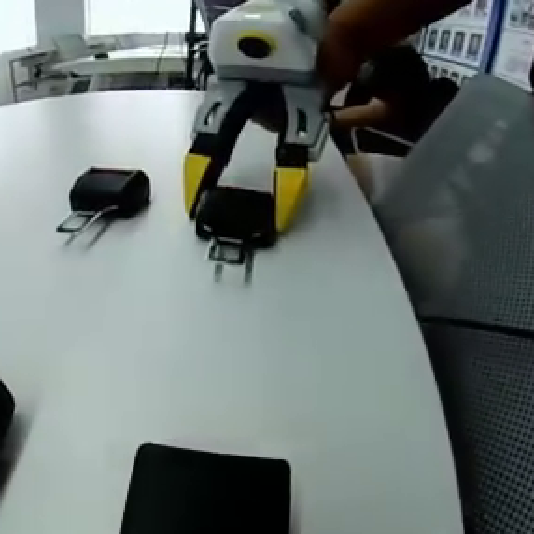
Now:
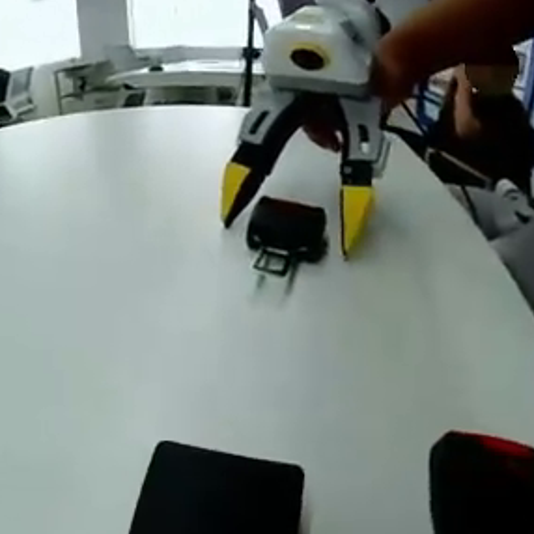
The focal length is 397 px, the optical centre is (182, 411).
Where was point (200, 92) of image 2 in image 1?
[147, 77]
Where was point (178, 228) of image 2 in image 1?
[28, 201]
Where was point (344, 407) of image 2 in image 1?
[105, 325]
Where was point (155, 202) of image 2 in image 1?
[22, 181]
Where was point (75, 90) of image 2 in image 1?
[30, 78]
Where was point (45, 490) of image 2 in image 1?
out of view
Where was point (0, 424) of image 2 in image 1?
out of view
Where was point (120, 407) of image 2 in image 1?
out of view
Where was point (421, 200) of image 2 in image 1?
hidden
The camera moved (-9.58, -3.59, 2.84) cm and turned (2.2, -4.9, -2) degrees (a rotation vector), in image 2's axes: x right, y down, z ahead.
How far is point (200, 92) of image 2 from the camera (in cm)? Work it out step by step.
Same point in image 1: (147, 77)
Lens distortion: too large to triangulate
Estimated depth ≈ 202.0 cm
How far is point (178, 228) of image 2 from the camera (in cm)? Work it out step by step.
Same point in image 1: (28, 201)
Lens distortion: too large to triangulate
Estimated depth ≈ 27.2 cm
